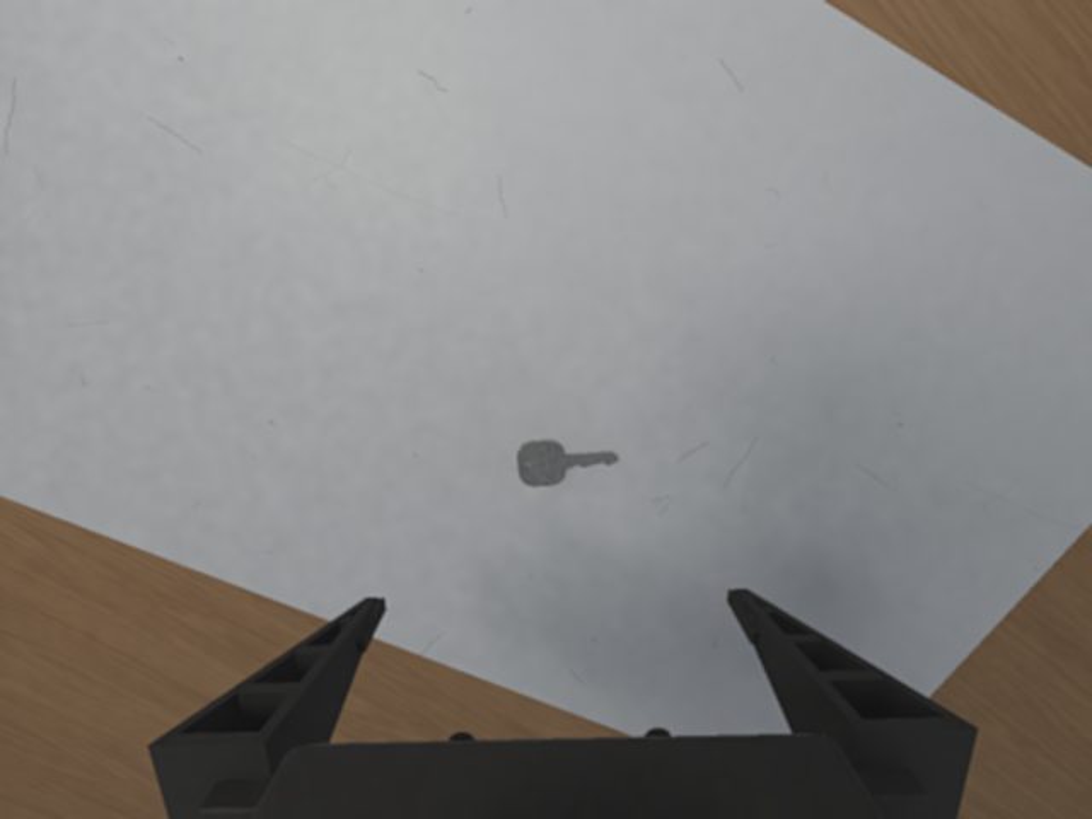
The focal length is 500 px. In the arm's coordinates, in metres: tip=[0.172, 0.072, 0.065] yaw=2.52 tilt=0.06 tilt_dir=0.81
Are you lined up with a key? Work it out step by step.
Key: pixel (555, 461)
Spot straight below the gripper: (553, 461)
Error right in the picture ≈ 0.000 m
Error up in the picture ≈ 0.000 m
Picture right, in the arm's axes = (cos(yaw), sin(yaw)) = (cos(2.52), sin(2.52)) = (-0.813, 0.582)
Picture up, in the arm's axes = (-sin(yaw), cos(yaw)) = (-0.582, -0.813)
Move = error right × picture right + error up × picture up = 0.000 × (-0.813, 0.582) + 0.000 × (-0.582, -0.813) = (0.000, 0.000) m
New position = tip + move = (0.172, 0.072) + (0.000, 0.000) = (0.172, 0.072) m
Length of the move = √(0.000² + 0.000²) = 0.000 m
Lined up (within 0.02 m)? 0.000 < 0.02, so yes
